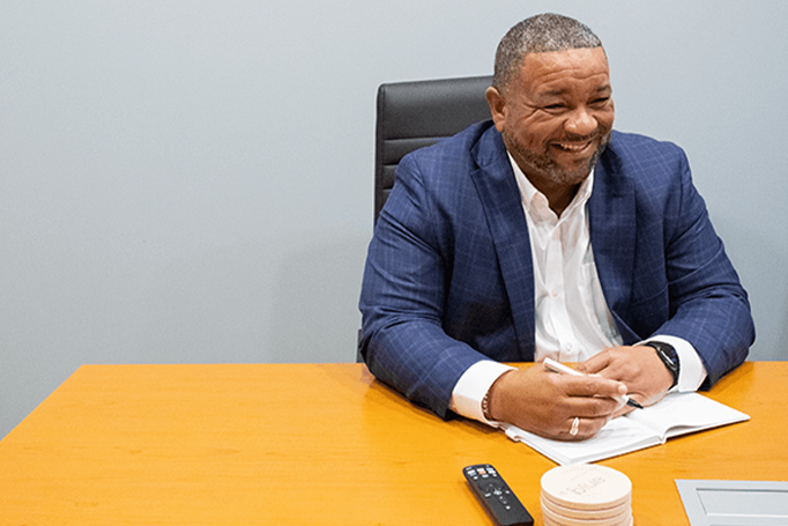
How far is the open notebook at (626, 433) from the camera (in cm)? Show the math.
Edge pixels: (505, 433), (748, 416)
Physical size ≈ 33.9 cm
Apparent size = √((748 - 505)² + (433 - 416)²) = 244 px
Focal length ≈ 760 px
Depth = focal length · physical size / apparent size = 760 · 33.9 / 244 = 105.6 cm
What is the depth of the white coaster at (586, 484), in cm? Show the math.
Edge pixels: (540, 486), (631, 486)
Physical size ≈ 9.9 cm
Apparent size = 631 - 540 = 91 px
Depth = focal length · physical size / apparent size = 760 · 9.9 / 91 = 82.7 cm
